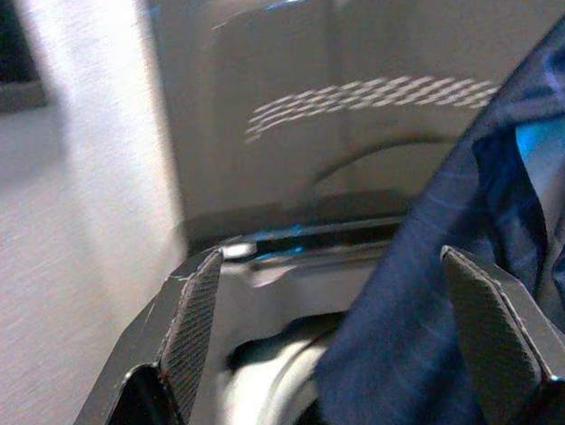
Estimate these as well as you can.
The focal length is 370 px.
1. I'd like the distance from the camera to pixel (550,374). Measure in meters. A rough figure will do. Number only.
0.07
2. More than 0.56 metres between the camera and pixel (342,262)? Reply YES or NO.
NO.
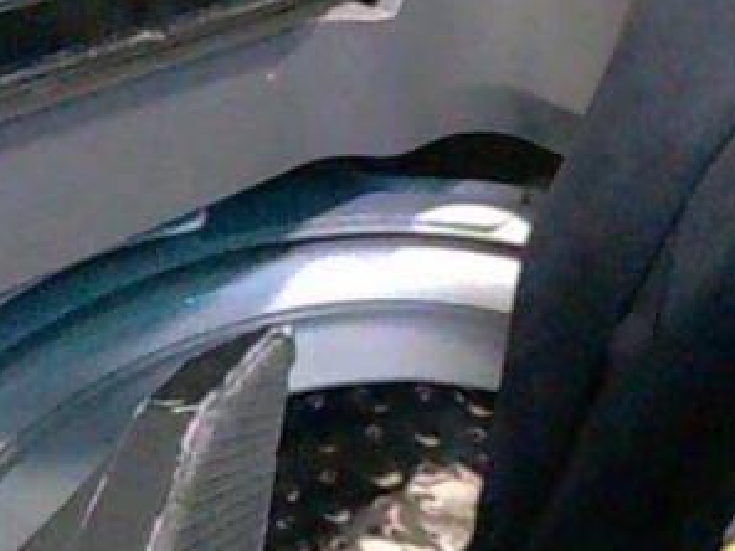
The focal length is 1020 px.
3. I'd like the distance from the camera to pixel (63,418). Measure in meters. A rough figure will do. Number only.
0.46
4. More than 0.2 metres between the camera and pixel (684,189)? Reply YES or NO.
YES.
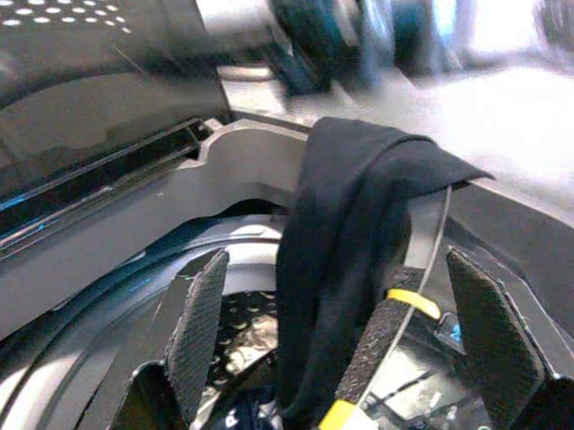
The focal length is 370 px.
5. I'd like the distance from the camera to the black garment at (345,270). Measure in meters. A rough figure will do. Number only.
0.29
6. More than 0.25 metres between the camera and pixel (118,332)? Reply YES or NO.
YES.
